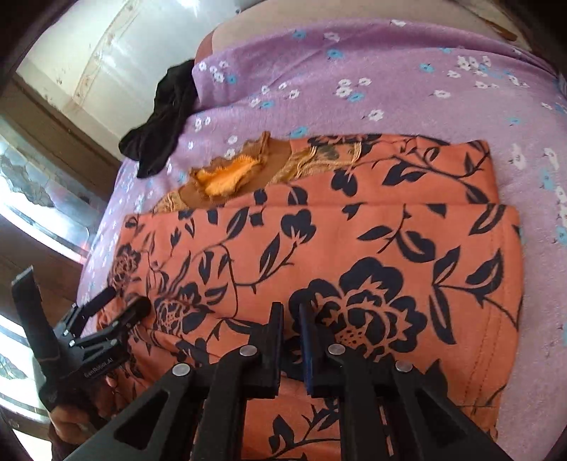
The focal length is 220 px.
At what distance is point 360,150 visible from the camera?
0.17 metres

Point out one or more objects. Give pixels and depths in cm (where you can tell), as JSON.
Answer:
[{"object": "orange floral garment", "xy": [390, 248], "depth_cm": 11.0}, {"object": "bare purple bedsheet", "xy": [390, 71]}]

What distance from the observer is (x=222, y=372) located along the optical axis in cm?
6.5

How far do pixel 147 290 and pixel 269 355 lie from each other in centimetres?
19.0

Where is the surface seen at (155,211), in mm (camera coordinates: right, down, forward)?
(-195, -57, 275)

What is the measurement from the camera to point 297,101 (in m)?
0.26

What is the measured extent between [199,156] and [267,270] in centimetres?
28.0

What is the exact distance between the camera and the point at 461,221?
8.9 centimetres

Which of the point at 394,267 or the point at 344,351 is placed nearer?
the point at 344,351

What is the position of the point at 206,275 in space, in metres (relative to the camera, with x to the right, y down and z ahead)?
(-0.066, 0.021, 0.166)

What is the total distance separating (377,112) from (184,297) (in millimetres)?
265

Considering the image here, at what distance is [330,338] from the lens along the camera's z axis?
8.8 cm

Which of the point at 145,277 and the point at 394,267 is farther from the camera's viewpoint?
the point at 145,277

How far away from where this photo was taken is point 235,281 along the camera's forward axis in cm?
15.2

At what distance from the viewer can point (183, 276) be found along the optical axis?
18.0 cm

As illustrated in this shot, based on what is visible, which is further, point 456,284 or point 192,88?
point 192,88

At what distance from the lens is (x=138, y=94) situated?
59.6 centimetres

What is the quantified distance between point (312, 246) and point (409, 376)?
9.4cm
